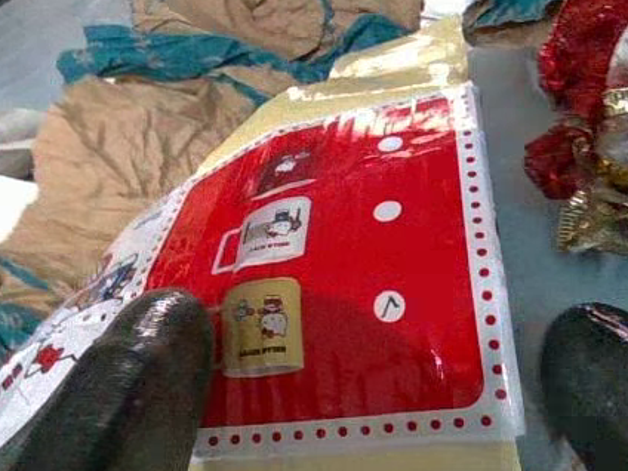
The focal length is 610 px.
I'd like the distance from the camera to the red wrapper at (335,288).
[a] 0.104 m
[b] 0.070 m
[a]

Compute the depth of the point at (286,176) in camera coordinates.
[a] 0.133 m
[b] 0.066 m
[a]

What's the camera depth reading for the point at (418,310)?
[a] 0.095 m
[b] 0.204 m
[a]

What is the depth value of the point at (541,393)?
[a] 0.361 m
[b] 0.155 m
[c] 0.237 m
[d] 0.102 m
[d]

How far is the point at (88,99) from me, looking through this camera?
[a] 0.362 m
[b] 0.204 m
[c] 1.142 m
[d] 0.643 m
[b]

Given the point at (403,393) and the point at (289,233), return the one farther from the camera.
[a] the point at (403,393)
[b] the point at (289,233)
[b]

